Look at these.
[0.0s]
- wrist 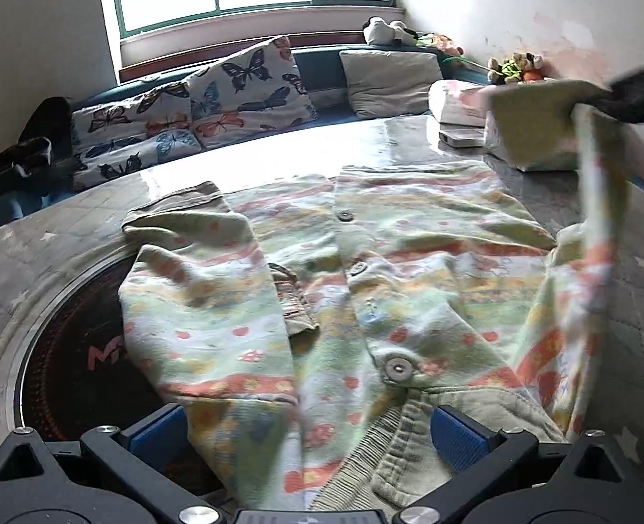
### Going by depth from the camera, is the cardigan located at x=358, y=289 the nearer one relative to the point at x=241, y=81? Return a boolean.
True

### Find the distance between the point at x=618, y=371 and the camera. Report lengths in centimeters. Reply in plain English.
Close to 17.0 cm.

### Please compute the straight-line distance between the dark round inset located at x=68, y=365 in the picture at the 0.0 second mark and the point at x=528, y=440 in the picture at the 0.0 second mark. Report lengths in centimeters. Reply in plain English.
My estimate is 25.7 cm.

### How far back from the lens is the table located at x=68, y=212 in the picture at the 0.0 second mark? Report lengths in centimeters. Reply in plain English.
Close to 40.4 cm.

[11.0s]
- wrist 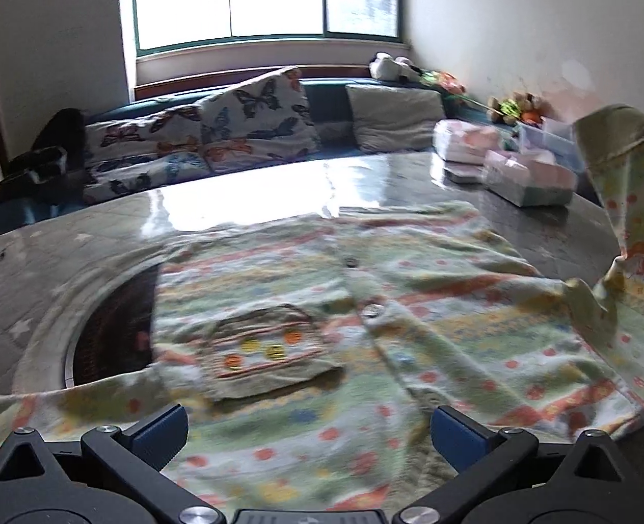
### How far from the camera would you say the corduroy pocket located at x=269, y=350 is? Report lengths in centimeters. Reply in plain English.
23.6 cm.

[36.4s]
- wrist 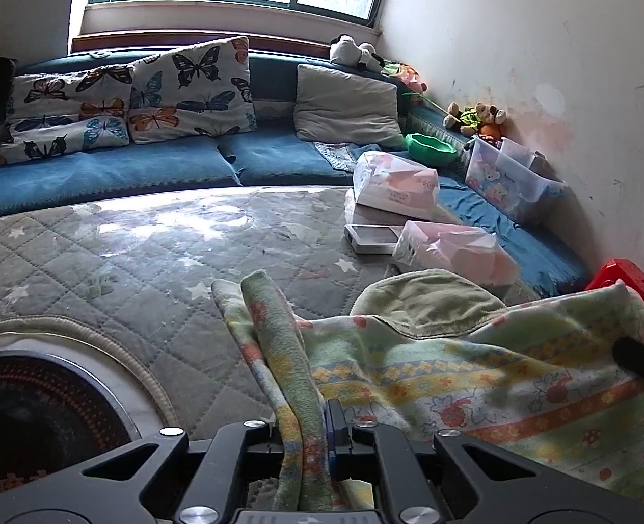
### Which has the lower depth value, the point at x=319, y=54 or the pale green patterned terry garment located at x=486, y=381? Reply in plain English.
I'd say the pale green patterned terry garment located at x=486, y=381.

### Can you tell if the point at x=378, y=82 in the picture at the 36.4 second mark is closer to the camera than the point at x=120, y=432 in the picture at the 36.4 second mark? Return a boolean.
False

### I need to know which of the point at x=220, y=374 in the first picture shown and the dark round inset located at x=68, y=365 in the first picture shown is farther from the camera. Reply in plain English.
I think the dark round inset located at x=68, y=365 in the first picture shown.

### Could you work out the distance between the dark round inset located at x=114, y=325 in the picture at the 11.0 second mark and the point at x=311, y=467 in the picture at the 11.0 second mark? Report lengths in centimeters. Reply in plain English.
That's roughly 19.5 cm.

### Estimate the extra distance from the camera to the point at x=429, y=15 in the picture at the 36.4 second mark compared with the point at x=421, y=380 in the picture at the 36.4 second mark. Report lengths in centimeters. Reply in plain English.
About 188.8 cm.

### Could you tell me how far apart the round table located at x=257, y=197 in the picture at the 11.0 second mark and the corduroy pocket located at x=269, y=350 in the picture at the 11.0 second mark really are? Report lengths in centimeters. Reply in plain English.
Approximately 27.4 cm.

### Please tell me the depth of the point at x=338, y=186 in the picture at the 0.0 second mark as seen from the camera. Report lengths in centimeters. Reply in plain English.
It's about 35.4 cm away.

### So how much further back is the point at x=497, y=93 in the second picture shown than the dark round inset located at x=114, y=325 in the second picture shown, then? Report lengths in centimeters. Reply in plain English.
177.8 cm farther.

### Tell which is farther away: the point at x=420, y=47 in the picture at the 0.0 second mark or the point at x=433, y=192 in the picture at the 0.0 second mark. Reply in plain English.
That would be the point at x=420, y=47 in the picture at the 0.0 second mark.

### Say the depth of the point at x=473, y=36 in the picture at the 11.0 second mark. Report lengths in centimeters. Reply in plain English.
Its depth is about 206.7 cm.

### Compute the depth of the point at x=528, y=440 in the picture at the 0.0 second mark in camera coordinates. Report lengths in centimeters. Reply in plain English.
Looks like 8.3 cm.

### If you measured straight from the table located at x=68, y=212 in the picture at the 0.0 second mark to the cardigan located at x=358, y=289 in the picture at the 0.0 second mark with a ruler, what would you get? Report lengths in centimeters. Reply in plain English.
Somewhere around 39.4 cm.

